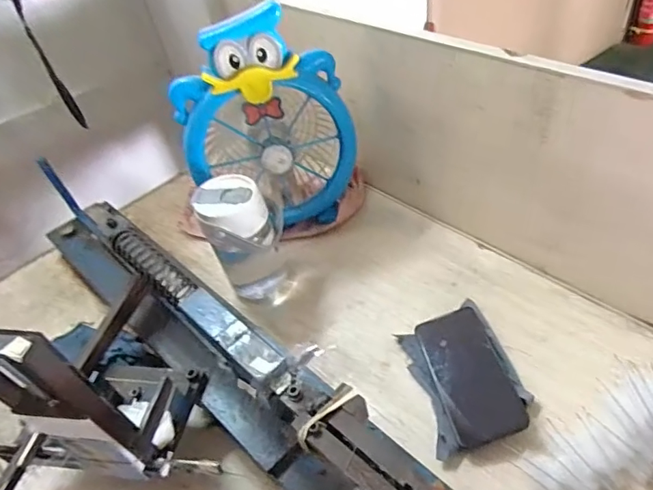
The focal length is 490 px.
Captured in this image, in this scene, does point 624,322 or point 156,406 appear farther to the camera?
point 624,322

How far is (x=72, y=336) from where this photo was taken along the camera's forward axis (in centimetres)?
70.5

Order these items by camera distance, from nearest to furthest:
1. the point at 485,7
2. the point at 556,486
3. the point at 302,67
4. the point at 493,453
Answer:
the point at 556,486, the point at 493,453, the point at 302,67, the point at 485,7

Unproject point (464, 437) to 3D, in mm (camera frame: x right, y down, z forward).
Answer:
(142, 197, 476)

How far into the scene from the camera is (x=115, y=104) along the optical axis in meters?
1.106

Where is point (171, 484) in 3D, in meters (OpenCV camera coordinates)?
(-0.158, 0.250, 0.515)

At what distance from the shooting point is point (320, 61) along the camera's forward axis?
0.646m

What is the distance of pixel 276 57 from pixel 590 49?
2.392 meters

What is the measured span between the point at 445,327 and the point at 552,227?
18.1cm

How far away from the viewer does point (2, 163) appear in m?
1.160

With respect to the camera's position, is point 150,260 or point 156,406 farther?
point 150,260

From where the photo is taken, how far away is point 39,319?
758 millimetres

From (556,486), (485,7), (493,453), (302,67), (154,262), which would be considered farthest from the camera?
(485,7)

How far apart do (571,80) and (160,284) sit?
17.95 inches

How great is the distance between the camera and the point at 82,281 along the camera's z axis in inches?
30.25

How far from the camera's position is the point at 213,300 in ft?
1.521

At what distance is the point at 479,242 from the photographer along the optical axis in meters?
0.674

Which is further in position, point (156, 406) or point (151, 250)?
point (151, 250)

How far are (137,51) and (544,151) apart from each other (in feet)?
2.937

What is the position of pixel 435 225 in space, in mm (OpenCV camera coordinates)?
(166, -29, 719)

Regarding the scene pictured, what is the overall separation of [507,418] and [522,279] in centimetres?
20.7

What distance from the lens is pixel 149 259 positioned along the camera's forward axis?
1.748 feet

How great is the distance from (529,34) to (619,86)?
1994mm
